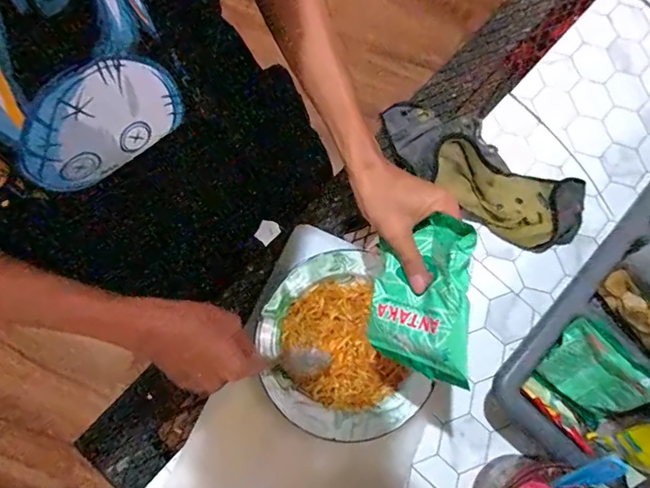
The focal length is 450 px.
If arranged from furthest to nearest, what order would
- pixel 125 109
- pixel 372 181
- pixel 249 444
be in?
pixel 249 444, pixel 372 181, pixel 125 109

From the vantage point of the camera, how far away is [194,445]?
54.4 cm

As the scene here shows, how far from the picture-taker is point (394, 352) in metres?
0.41

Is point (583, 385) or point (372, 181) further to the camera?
point (583, 385)

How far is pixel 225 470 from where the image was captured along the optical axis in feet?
1.76

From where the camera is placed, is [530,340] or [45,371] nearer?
[530,340]

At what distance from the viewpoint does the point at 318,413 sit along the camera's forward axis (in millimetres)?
516

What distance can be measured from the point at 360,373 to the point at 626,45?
627 millimetres

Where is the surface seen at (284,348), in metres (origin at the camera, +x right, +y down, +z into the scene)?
(-0.047, 0.123, 0.536)

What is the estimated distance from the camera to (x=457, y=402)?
545 mm

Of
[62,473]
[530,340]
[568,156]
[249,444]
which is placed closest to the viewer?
[530,340]

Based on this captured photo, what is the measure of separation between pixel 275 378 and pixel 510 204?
35.7 centimetres

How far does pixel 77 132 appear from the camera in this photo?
0.29 metres

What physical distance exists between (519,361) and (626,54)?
511 mm

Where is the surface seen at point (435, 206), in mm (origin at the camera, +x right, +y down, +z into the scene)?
(96, -32, 386)

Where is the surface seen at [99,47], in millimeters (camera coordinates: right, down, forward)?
(-130, -114, 269)

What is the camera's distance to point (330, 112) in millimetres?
394

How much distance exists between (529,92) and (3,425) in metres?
1.53

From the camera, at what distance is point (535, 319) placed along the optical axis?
22.56 inches

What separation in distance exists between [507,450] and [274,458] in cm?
28.1

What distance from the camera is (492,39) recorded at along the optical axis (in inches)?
26.77

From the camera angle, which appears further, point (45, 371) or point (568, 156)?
point (45, 371)

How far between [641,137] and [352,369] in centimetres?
52.9
